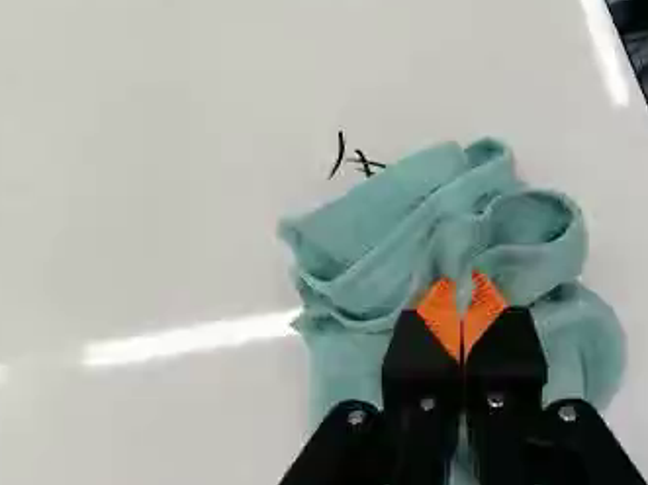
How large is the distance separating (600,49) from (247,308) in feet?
0.858

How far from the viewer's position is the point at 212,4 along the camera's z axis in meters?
0.338

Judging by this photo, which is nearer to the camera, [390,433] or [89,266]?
[390,433]

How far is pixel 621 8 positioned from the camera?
40.48 inches

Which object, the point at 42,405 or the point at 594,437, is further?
the point at 42,405

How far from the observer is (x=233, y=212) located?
0.288 meters

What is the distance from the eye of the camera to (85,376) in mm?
280

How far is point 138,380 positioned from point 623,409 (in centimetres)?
24.2

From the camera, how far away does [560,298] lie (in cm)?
17.3

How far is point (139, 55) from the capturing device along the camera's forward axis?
33.8 cm

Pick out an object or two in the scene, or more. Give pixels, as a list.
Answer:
- green towel (382, 235)

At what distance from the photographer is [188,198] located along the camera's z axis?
0.976 feet

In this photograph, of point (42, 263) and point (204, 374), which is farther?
point (42, 263)

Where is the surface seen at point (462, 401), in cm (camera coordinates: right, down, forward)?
(4.0, 4.6, 13.2)

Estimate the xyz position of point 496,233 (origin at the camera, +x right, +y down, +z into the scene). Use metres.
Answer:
(0.069, -0.003, 0.180)

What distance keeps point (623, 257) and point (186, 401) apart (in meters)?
0.236

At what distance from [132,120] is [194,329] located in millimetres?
139

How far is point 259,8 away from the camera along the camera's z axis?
32.8 cm
